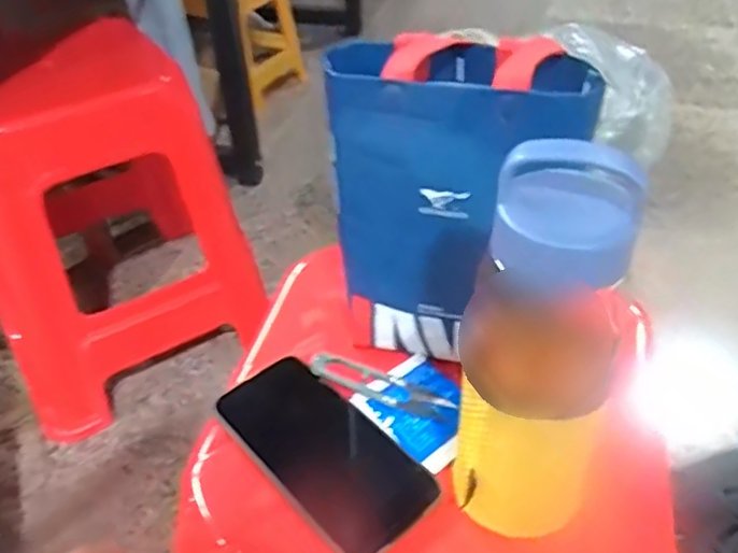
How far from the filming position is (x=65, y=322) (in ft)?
3.13

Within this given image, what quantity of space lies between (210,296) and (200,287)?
0.02 m

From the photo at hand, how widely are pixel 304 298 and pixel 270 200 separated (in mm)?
1002

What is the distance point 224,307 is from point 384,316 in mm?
627

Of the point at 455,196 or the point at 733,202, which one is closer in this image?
the point at 455,196

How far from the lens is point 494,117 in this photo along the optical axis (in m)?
0.37

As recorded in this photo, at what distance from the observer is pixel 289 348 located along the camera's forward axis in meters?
0.52

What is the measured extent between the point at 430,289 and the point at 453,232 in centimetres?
4.7

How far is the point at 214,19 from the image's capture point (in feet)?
4.21

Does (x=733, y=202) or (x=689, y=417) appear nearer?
(x=689, y=417)

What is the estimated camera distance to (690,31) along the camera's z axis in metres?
1.91

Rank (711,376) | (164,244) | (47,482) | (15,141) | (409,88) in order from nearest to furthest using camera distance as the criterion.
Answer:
(409,88), (15,141), (47,482), (711,376), (164,244)

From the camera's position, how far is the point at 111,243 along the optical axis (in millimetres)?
1398

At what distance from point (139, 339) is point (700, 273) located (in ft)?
3.21

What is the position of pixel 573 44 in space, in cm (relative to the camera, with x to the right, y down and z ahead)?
(45.0, -50.9, 145.5)

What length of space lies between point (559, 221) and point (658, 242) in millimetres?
1092

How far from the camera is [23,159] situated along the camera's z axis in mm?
798

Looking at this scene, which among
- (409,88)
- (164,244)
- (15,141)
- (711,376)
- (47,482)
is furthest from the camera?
(164,244)

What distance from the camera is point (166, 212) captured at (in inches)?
51.39

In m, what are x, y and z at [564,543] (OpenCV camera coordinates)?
(0.111, 0.152, 0.378)

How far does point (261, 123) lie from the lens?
1.68 metres

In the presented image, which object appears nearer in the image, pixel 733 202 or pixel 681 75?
pixel 733 202

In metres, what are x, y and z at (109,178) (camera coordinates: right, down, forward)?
(-0.460, -0.174, 1.173)
